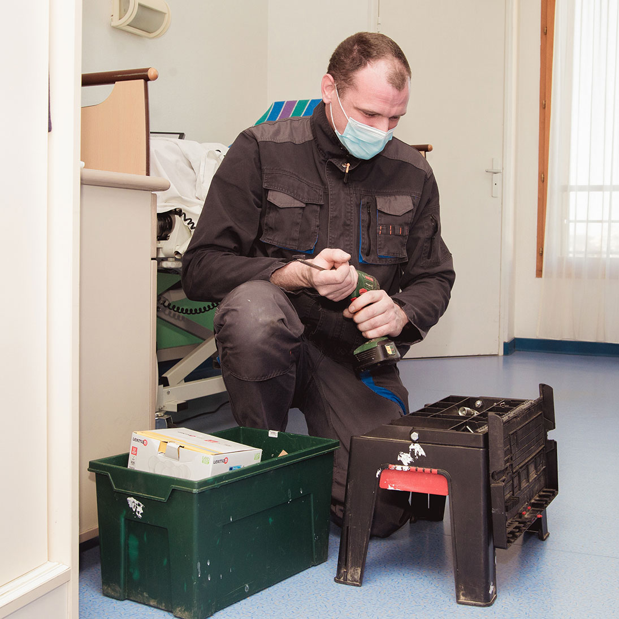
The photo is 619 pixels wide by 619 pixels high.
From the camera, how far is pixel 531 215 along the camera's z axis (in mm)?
4770

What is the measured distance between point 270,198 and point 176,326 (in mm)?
1036

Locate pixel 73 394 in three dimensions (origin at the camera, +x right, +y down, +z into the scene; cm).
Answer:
(-32, 12, 92)

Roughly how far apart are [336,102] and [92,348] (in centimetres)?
83

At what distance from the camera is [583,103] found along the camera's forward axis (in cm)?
438

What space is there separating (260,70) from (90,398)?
307cm

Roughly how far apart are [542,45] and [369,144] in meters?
3.61

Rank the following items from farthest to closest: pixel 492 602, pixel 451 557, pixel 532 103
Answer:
1. pixel 532 103
2. pixel 451 557
3. pixel 492 602

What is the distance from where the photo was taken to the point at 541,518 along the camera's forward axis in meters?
1.37

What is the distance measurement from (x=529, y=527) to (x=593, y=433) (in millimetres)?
1091

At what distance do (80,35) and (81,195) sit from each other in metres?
0.39

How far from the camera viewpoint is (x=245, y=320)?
136cm

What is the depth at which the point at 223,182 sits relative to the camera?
1600 millimetres

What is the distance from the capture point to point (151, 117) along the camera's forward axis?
123 inches

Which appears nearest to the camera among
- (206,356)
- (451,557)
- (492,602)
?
(492,602)

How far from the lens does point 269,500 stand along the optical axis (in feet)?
3.70

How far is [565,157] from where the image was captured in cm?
446

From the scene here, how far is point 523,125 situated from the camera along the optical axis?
471cm

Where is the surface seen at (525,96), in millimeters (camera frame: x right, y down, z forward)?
(1507, -1483, 4684)

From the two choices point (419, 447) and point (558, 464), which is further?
point (558, 464)

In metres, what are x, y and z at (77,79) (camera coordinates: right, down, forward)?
(-0.31, -0.31, 0.91)

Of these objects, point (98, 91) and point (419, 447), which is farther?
point (98, 91)

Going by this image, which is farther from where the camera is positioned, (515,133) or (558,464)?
(515,133)
